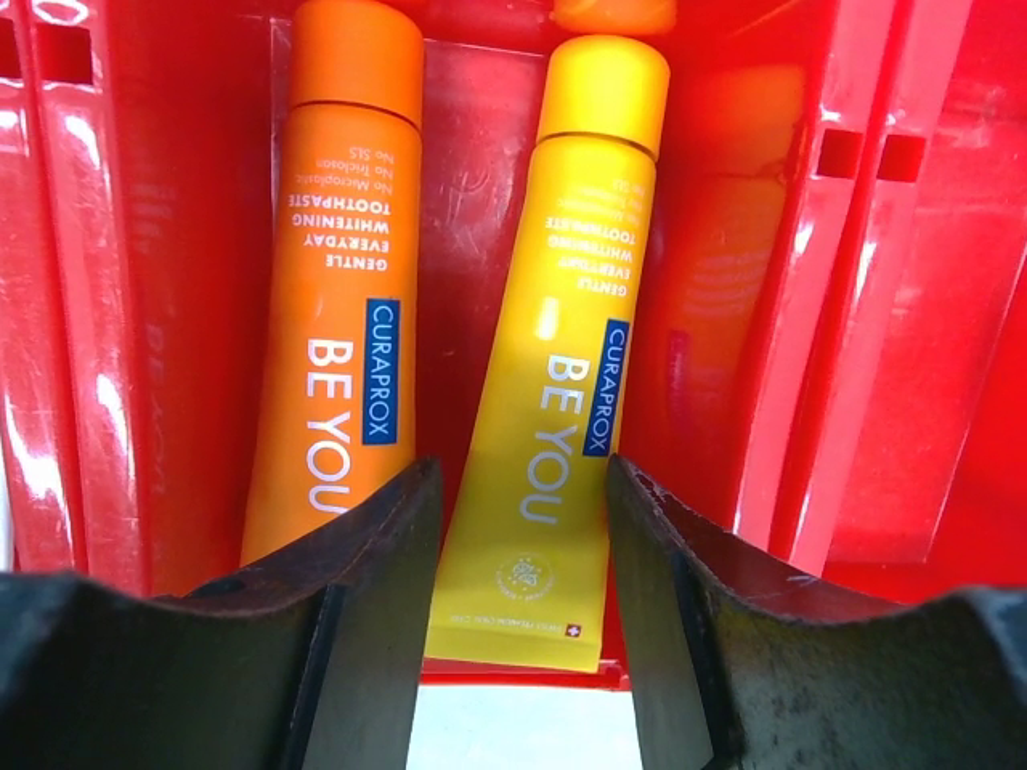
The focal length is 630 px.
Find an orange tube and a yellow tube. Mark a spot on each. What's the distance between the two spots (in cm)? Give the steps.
Orange tube: at (337, 408), depth ≈ 13.6 cm
Yellow tube: at (519, 600), depth ≈ 15.5 cm
Difference across the image ≈ 6.1 cm
Depth difference = 15.5 - 13.6 = 1.9 cm
Total distance = sqrt(difference across the image^2 + depth difference^2) = sqrt(6.1^2 + 1.9^2) = 6.4 cm
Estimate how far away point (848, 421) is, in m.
0.110
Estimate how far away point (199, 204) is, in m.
0.114
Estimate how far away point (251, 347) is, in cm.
14.6
